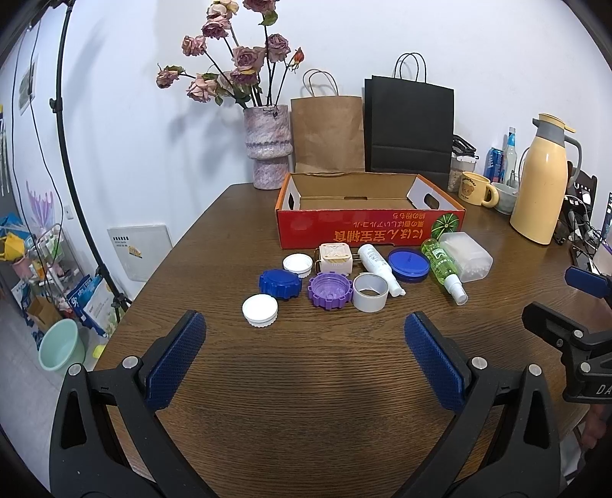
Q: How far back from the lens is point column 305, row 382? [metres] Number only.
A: 0.193
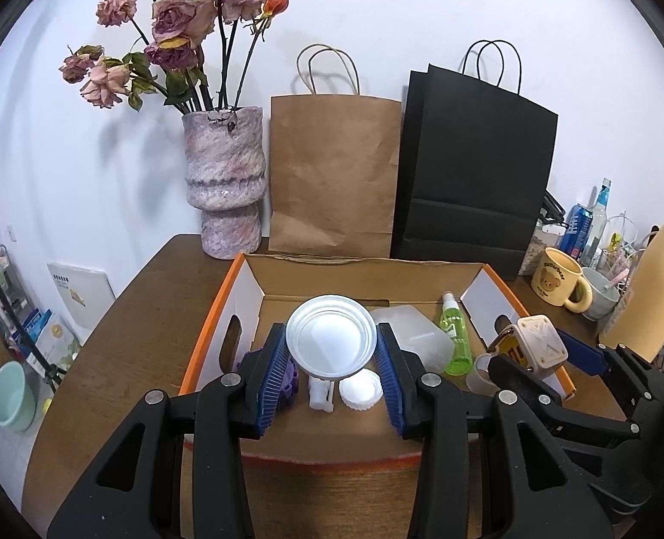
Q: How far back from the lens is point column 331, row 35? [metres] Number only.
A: 0.303
